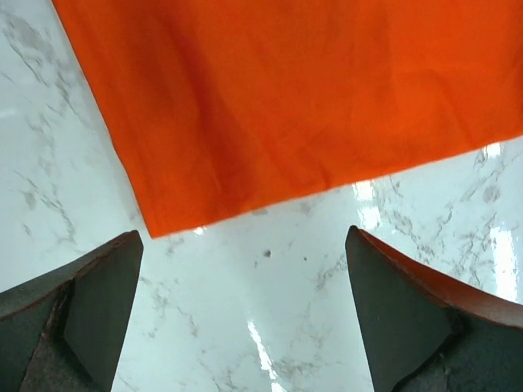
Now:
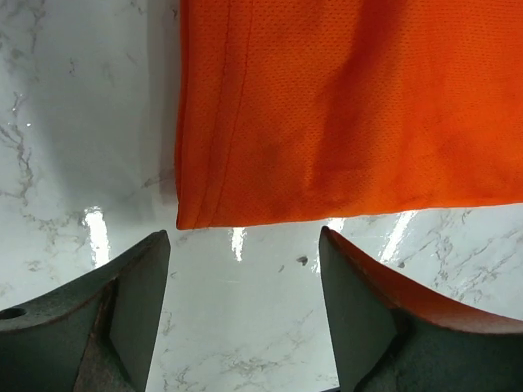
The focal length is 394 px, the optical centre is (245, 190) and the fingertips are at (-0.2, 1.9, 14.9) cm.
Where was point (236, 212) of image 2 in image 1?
[183, 218]
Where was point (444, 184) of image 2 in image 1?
[334, 165]
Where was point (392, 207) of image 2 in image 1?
[295, 192]
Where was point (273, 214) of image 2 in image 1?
[208, 216]
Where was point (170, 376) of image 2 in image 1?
[219, 380]
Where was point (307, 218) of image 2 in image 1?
[233, 214]
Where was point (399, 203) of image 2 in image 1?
[298, 189]
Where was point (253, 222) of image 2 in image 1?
[198, 224]
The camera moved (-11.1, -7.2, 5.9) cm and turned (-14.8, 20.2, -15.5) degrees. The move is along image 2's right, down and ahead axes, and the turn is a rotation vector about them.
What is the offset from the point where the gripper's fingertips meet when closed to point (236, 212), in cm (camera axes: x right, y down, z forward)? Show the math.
In image 1: (183, 218)
Lens distortion: small
With the camera's turn undone = (183, 218) rotated by (14.8, -20.2, 15.5) degrees = (32, 71)
Shift in x = 32 − 236 = -204 px
Pixels from centre = 32 − 245 = -213 px
Depth = (focal length × move right − pixels from centre × move ahead) / shift = (394 × (-11.1) − (-213) × 5.9) / (-204) = (-4373.4 − (-1256.7)) / (-204) = -3116.7 / (-204) = 15.3 cm
Right of the camera = (x − centre x) × depth / focal length = (236 − 245) × 15.3 / 394 = -0.3 cm
Down from the camera = (y − centre y) × depth / focal length = (212 − 190) × 15.3 / 394 = 0.9 cm
From the fingertips = (right, down, depth) − fingertips = (-0.3, 0.9, 15.3) − (-0.2, 1.9, 14.9) = (-0.1, -1.0, 0.4) cm
If I closed now, would that point be between the fingertips? maybe
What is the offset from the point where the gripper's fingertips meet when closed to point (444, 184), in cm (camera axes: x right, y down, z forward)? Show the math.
In image 1: (334, 165)
Lens distortion: small
With the camera's turn undone = (334, 165) rotated by (14.8, -20.2, 15.5) degrees = (213, 67)
Shift in x = 213 − 444 = -231 px
Pixels from centre = 213 − 245 = -32 px
Depth = (focal length × move right − pixels from centre × move ahead) / shift = (394 × (-11.1) − (-32) × 5.9) / (-231) = (-4373.4 − (-188.8)) / (-231) = -4184.6 / (-231) = 18.1 cm
Right of the camera = (x − centre x) × depth / focal length = (444 − 245) × 18.1 / 394 = 9.1 cm
Down from the camera = (y − centre y) × depth / focal length = (184 − 190) × 18.1 / 394 = -0.3 cm
From the fingertips = (right, down, depth) − fingertips = (9.1, -0.3, 18.1) − (-0.2, 1.9, 14.9) = (9.3, -2.2, 3.2) cm
If I closed now, would that point be between the fingertips? no
